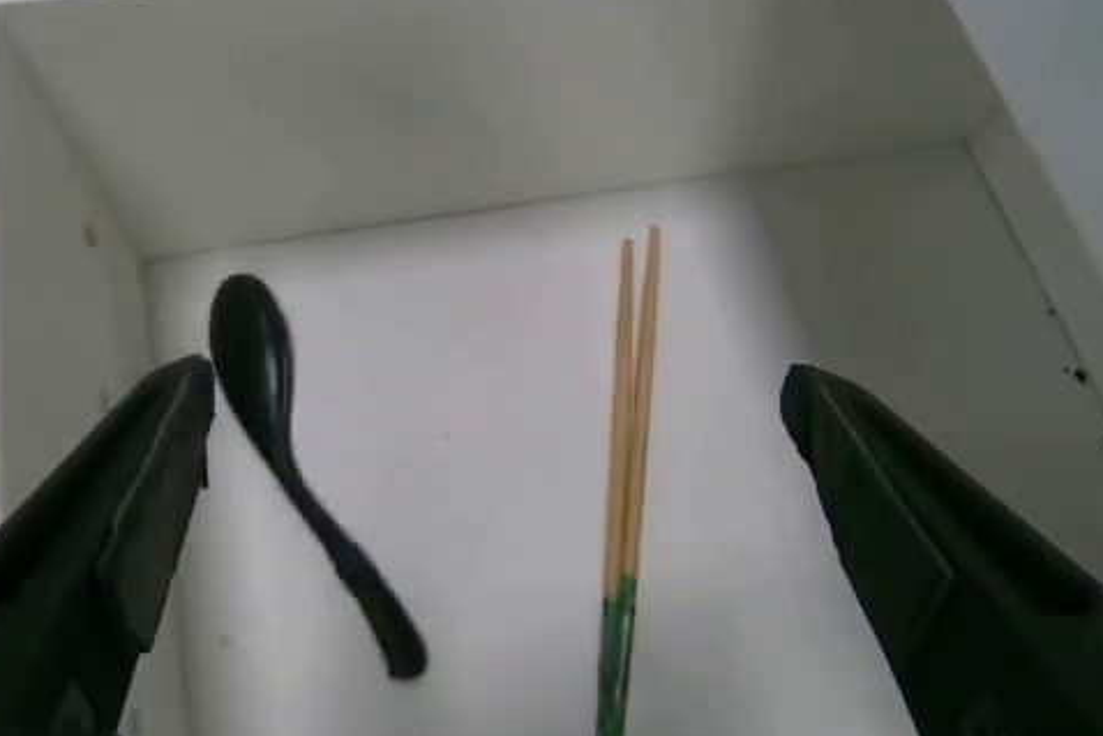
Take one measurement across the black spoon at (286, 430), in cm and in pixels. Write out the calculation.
Real size ≈ 17.9 cm
Edges: (223, 281), (391, 676)
Size in the image = √((391 − 223)² + (676 − 281)²) = 429 px
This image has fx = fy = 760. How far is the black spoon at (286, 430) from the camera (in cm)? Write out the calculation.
Distance = focal length × real size ÷ size in the image = 760 × 17.9 ÷ 429 = 31.7 cm
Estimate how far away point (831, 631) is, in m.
0.279
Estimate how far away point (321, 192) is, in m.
0.318
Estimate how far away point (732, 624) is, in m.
0.280
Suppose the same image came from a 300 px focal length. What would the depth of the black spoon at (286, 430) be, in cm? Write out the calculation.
Distance = focal length × real size ÷ size in the image = 300 × 17.9 ÷ 429 = 12.5 cm
